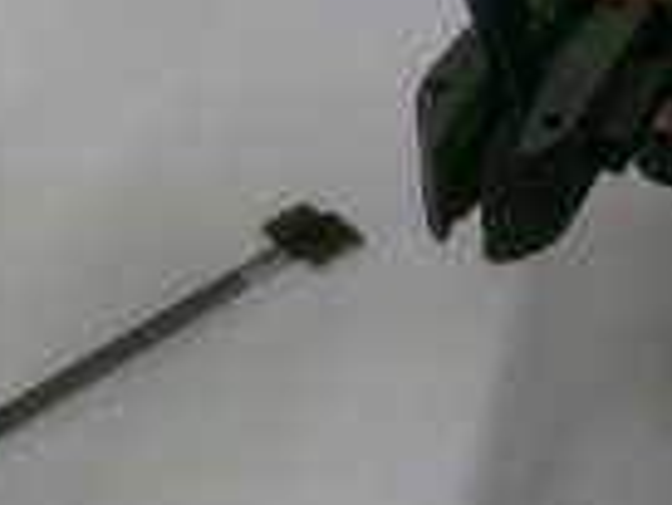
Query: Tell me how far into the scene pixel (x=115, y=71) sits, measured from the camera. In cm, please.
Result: 41.4 cm
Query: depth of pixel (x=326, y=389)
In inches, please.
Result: 11.8 in
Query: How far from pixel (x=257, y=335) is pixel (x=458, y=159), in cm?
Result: 14.3 cm
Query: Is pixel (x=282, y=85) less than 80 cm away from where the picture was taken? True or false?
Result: True
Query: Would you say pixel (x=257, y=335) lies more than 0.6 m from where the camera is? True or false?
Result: False
